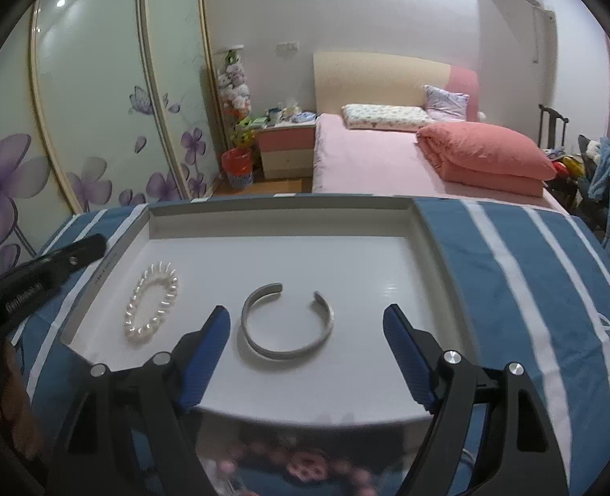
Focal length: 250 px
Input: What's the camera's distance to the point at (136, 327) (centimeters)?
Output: 17.6 centimeters
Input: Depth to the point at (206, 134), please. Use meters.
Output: 1.727 meters
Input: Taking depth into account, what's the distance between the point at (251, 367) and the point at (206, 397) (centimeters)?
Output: 4.1 centimeters
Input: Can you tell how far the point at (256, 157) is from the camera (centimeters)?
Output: 195.3 centimeters
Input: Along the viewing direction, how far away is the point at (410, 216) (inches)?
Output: 9.4 inches
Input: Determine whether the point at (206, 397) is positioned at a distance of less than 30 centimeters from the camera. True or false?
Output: true
